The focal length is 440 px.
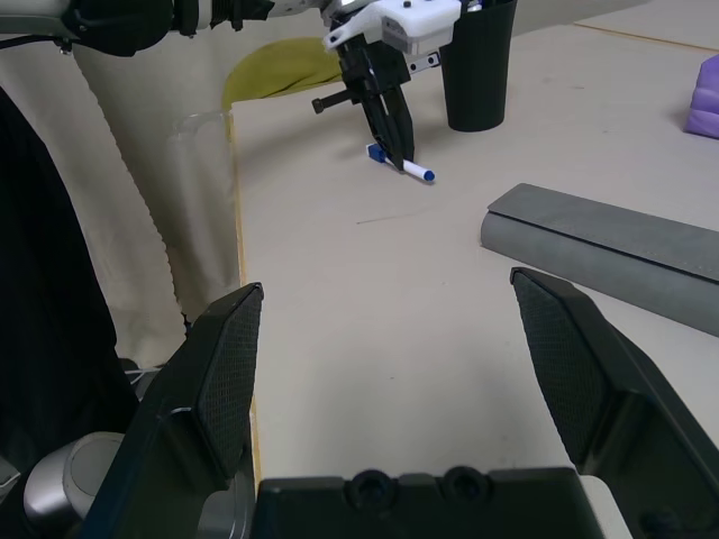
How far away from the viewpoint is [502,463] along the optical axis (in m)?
0.20

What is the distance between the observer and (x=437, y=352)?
261 mm

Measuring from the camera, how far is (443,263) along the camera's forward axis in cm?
32.3

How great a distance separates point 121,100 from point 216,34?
26.7 centimetres

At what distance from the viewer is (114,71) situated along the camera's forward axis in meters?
0.97

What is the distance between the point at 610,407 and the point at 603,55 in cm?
68.8

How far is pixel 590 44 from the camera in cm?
65.5

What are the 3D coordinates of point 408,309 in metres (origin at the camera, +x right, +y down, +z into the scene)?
(0.036, 0.026, 0.293)

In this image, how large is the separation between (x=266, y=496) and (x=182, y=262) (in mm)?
1311

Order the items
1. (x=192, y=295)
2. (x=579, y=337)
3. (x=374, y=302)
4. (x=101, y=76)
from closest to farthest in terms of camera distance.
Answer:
(x=579, y=337)
(x=374, y=302)
(x=101, y=76)
(x=192, y=295)

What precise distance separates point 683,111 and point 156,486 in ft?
1.80

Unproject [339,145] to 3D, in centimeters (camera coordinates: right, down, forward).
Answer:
(-1.7, -14.9, 53.0)

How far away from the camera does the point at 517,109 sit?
51.6cm

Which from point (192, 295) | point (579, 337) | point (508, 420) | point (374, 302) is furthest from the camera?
point (192, 295)

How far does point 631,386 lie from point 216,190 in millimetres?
1189

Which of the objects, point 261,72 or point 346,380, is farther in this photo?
point 261,72

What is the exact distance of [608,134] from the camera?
1.403 feet

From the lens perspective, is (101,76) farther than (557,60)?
Yes

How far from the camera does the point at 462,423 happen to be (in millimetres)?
223

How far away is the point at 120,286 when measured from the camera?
119.6cm

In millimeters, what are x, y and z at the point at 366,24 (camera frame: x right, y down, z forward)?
(10, -201, 359)

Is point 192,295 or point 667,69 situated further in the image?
point 192,295

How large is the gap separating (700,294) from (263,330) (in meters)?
0.26
